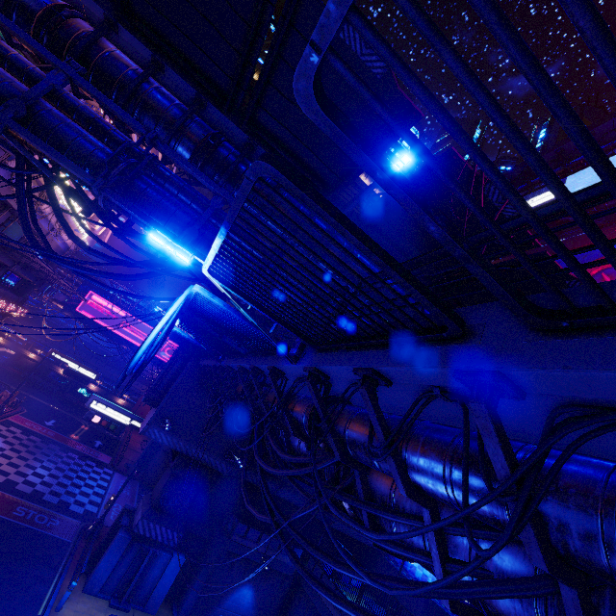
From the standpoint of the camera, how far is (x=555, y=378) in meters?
2.03

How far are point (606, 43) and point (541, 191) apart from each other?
39821mm

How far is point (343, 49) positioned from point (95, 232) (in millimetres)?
28988

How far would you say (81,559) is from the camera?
16.9 meters

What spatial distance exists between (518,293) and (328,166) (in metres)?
9.62

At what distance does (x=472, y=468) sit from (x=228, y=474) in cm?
2019

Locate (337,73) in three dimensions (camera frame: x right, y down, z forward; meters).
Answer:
(0.75, -5.97, 7.85)

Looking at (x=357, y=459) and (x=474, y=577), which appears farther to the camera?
(x=357, y=459)

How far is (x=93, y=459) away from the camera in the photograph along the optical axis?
32125 millimetres

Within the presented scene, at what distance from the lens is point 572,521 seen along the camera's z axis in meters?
2.31

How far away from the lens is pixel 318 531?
76.5 ft

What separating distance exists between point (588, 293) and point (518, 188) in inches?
1634

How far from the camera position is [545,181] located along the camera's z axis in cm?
136

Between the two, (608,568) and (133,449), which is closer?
(608,568)

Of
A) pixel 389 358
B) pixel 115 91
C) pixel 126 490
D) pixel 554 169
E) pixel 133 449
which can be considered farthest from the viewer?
pixel 133 449

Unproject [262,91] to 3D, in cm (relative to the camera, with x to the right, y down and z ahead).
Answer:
(-137, -647, 922)

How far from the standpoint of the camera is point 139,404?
5428cm

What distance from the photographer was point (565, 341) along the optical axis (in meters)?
2.00

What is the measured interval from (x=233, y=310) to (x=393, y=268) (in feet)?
13.2

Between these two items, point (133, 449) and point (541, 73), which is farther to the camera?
point (133, 449)

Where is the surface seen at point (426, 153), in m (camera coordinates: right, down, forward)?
(0.58, -0.76, 1.51)

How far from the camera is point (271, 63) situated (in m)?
8.16

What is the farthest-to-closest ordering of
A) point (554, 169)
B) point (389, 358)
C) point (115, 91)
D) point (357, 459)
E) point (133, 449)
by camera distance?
point (133, 449), point (554, 169), point (115, 91), point (357, 459), point (389, 358)
